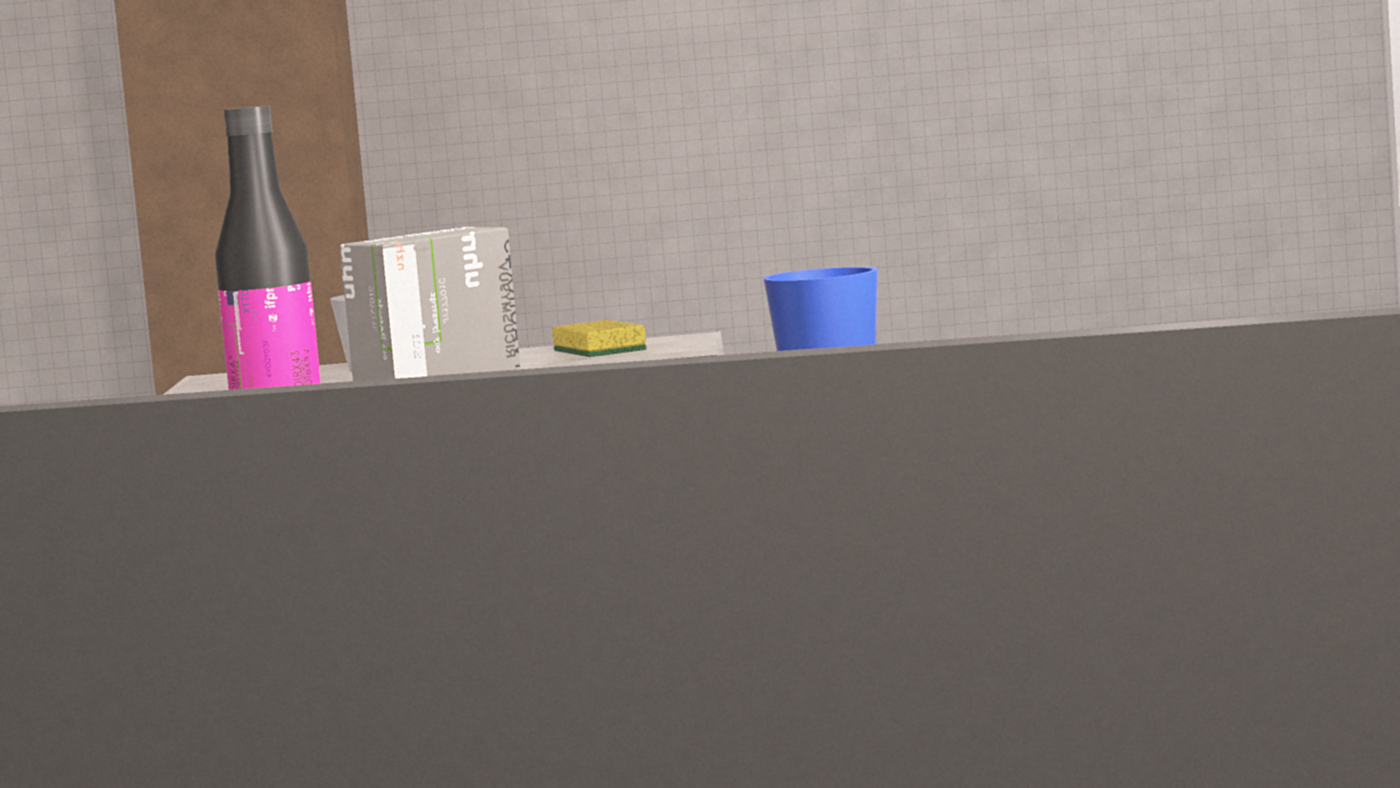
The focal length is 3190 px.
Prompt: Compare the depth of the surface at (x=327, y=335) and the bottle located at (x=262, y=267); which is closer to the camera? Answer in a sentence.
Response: In the depth comparison of the surface at (x=327, y=335) and the bottle located at (x=262, y=267), the closer one is the bottle located at (x=262, y=267).

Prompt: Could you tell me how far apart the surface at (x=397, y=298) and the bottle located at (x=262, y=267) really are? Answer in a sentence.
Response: In the real scene, the surface at (x=397, y=298) and the bottle located at (x=262, y=267) are separated by 1.6 feet, point to point.

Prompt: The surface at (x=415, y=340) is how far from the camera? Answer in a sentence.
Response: The range from the camera to the surface at (x=415, y=340) is 5.2 feet.

